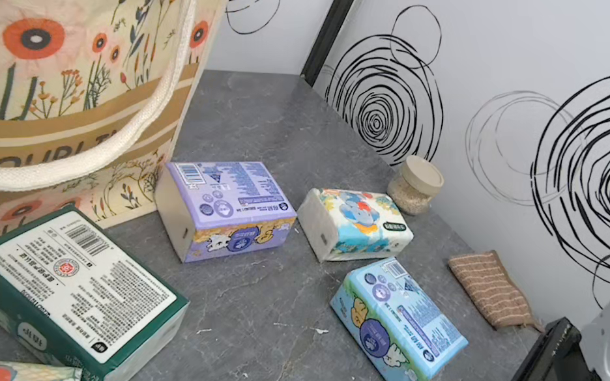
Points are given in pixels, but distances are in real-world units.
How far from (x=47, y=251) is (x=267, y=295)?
0.227 m

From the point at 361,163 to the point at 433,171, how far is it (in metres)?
0.140

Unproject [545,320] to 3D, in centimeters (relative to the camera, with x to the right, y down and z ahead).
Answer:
(44.3, 22.2, 76.8)

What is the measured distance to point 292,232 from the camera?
60.7 centimetres

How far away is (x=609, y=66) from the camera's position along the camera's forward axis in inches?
25.45

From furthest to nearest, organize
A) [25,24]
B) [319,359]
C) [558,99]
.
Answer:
[558,99] → [319,359] → [25,24]

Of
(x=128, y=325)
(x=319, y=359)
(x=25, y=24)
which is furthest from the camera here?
(x=319, y=359)

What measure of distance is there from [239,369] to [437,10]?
28.14 inches

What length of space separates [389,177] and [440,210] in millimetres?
137

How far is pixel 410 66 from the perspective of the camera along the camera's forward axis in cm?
89.2

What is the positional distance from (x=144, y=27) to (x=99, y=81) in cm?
4.8

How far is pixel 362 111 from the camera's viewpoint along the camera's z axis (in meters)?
0.991

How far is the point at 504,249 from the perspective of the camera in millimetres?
802

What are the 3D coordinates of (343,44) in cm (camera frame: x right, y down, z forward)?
(9.5, -31.6, 100.3)

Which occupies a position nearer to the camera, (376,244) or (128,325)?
(128,325)

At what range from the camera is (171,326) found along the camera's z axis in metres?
0.391

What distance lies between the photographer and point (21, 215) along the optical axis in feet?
1.318

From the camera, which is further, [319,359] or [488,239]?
[488,239]

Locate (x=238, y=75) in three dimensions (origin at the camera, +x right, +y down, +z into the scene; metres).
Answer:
(-0.127, -0.213, 0.873)

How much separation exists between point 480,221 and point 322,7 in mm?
546

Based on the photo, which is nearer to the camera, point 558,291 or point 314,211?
point 314,211

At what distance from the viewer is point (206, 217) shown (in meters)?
0.471

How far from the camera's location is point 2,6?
23.8 centimetres
